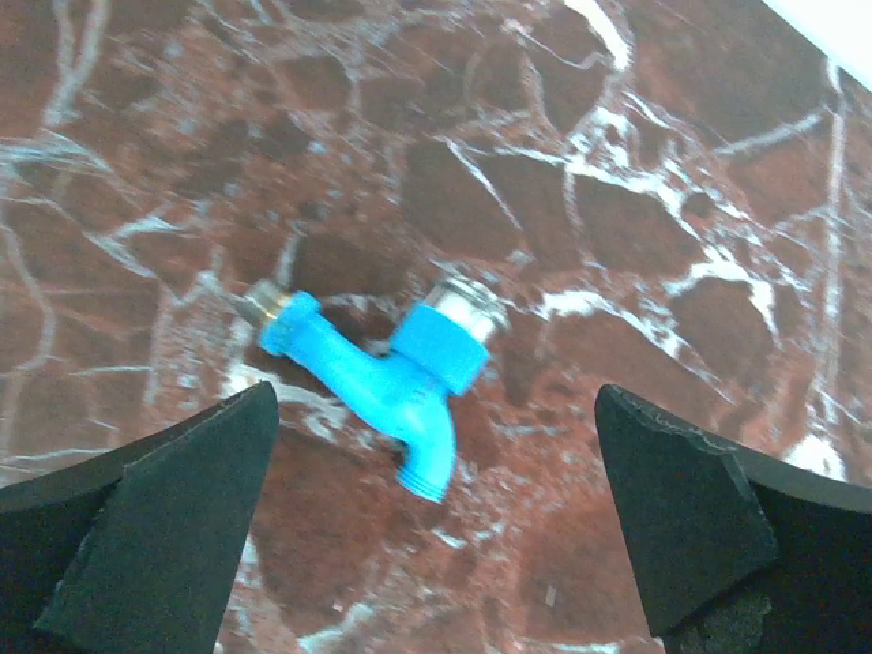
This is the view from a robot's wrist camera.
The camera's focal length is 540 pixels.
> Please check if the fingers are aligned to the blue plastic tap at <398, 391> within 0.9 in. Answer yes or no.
No
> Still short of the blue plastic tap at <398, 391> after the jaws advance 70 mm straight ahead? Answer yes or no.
No
